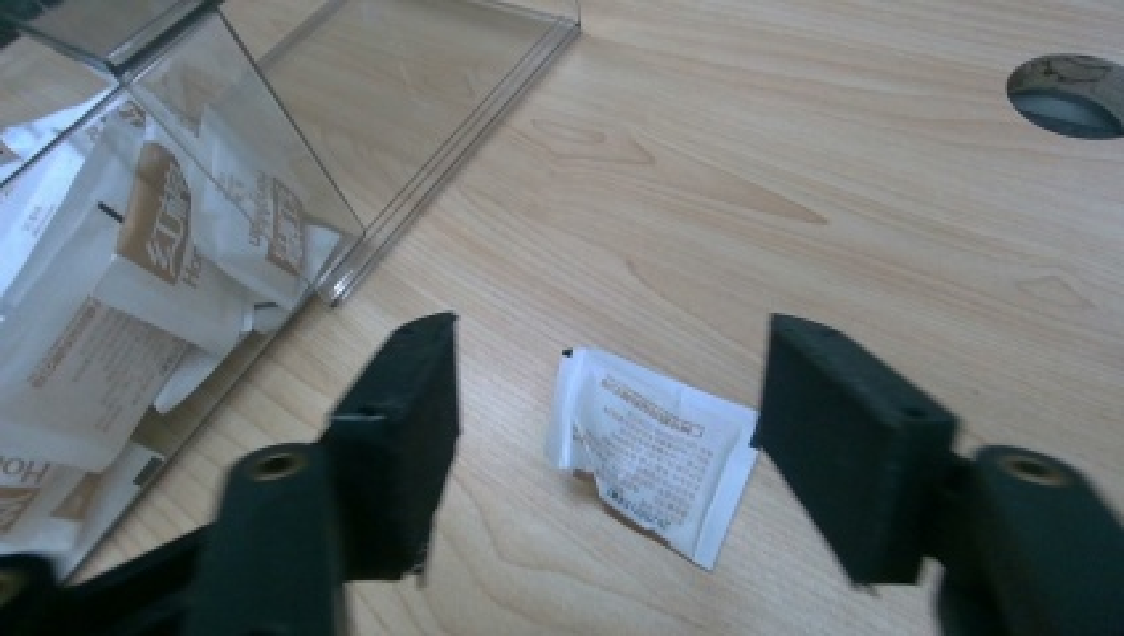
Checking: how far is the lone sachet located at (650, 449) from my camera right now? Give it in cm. Roughly 18.1 cm from the viewpoint.
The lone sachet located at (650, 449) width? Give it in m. Approximately 0.062 m.
